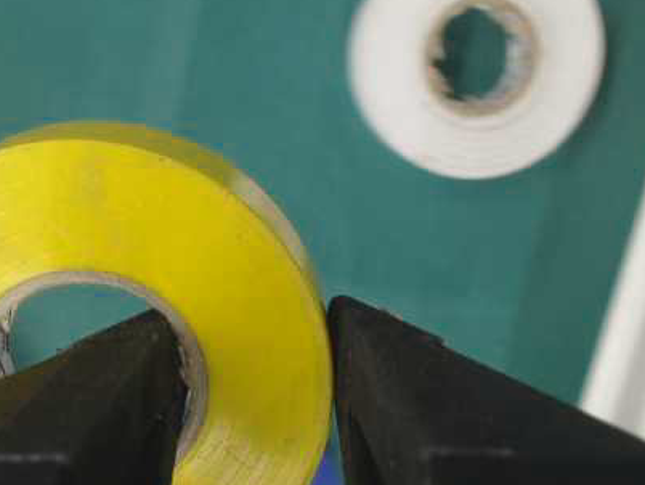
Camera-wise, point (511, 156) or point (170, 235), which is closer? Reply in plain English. Point (170, 235) is closer to the camera.
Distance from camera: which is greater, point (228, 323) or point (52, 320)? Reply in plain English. Point (52, 320) is further.
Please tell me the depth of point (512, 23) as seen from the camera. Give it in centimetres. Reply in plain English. Its depth is about 33.1 centimetres.
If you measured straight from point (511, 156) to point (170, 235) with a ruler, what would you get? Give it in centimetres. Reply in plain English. Around 21.4 centimetres.
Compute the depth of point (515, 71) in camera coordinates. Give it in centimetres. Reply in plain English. Approximately 33.5 centimetres.
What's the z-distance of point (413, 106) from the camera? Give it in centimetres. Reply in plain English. 32.5 centimetres from the camera.
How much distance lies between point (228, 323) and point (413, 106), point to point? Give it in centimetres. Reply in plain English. It's about 19.7 centimetres.
